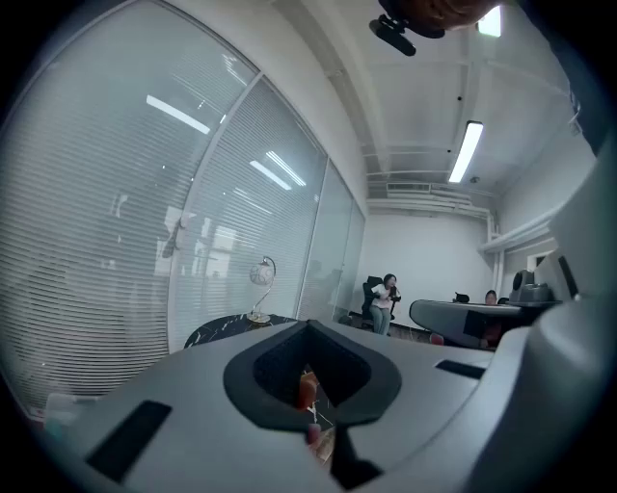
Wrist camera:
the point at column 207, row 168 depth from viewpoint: 0.602 meters
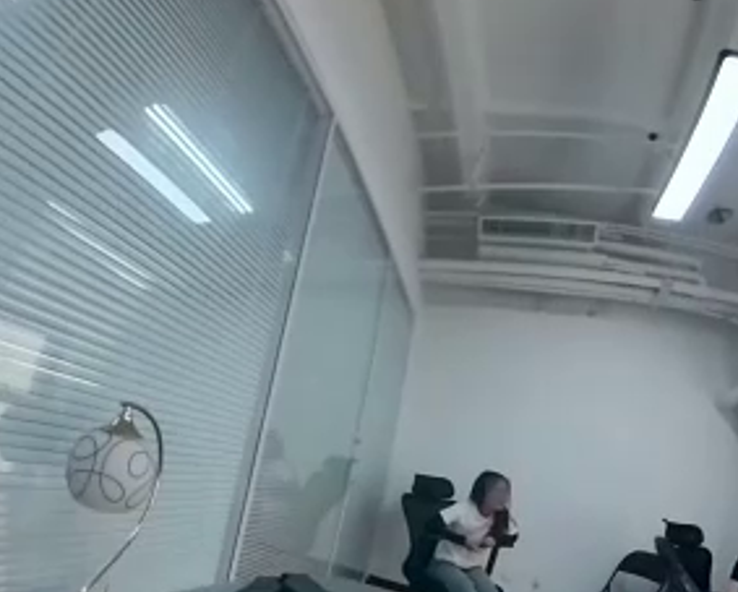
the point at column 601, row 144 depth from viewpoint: 2.717 meters
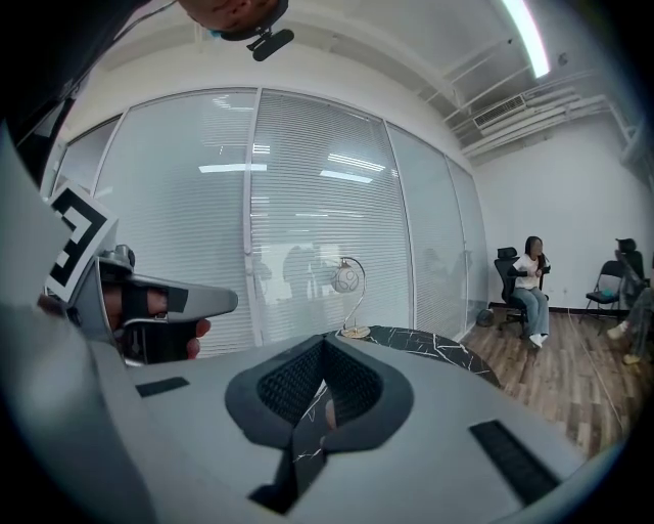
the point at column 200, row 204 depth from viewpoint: 0.612 meters
